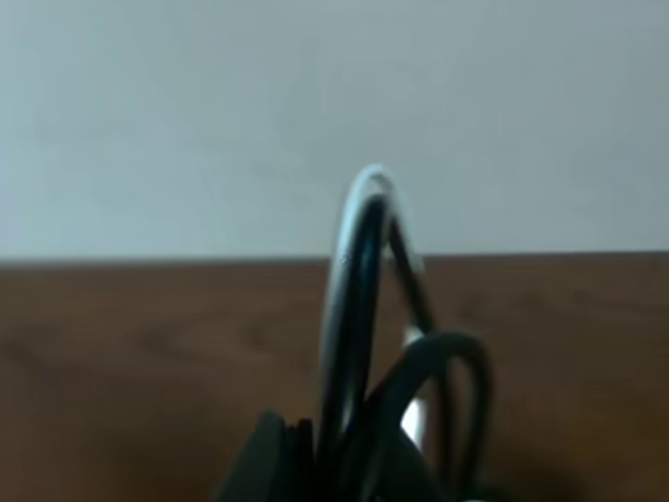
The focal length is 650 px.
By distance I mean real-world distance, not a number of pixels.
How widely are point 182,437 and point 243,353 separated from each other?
105mm

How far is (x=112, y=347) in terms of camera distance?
573 mm

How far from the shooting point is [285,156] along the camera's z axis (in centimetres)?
61.3

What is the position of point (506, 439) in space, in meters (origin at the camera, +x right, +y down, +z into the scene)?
(0.159, 0.173, 0.608)

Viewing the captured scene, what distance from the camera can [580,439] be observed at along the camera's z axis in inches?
24.79

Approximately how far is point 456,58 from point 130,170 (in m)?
0.318

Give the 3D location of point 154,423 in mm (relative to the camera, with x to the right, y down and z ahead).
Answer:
(-146, 139, 527)

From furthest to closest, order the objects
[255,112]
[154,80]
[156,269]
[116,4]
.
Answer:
[156,269] → [255,112] → [154,80] → [116,4]

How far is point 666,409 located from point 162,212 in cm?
56.1

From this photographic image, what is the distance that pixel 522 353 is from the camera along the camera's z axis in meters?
0.705

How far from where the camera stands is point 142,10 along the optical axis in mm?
493

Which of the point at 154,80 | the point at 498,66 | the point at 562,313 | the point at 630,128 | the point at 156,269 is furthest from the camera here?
the point at 562,313

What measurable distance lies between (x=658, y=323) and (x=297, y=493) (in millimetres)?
842

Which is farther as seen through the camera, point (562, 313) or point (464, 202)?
point (562, 313)

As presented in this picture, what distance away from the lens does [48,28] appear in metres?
0.484

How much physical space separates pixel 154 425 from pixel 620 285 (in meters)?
0.625

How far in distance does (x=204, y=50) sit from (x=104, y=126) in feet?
0.357

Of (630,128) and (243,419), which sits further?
(630,128)

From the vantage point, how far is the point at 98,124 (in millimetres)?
543

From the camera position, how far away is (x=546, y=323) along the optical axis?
0.756 m

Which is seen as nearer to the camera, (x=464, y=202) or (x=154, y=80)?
(x=154, y=80)

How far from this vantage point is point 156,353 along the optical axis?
0.580 meters

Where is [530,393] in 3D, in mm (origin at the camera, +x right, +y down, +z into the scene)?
(197, 143, 662)
